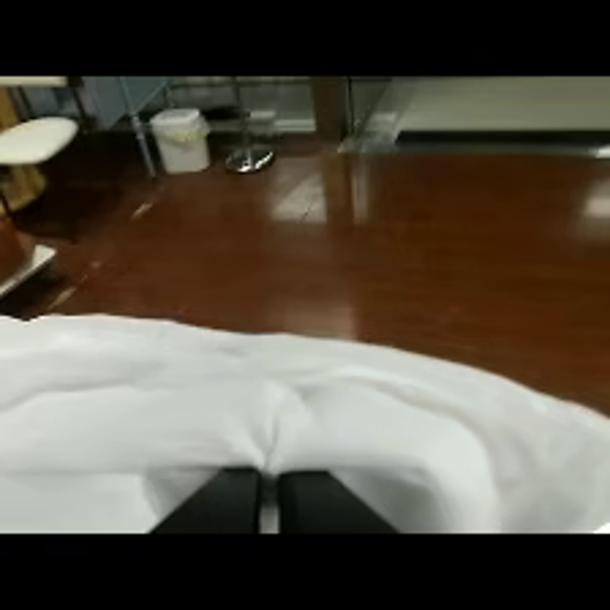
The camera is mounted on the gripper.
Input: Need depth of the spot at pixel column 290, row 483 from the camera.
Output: Maybe 17.0 cm.
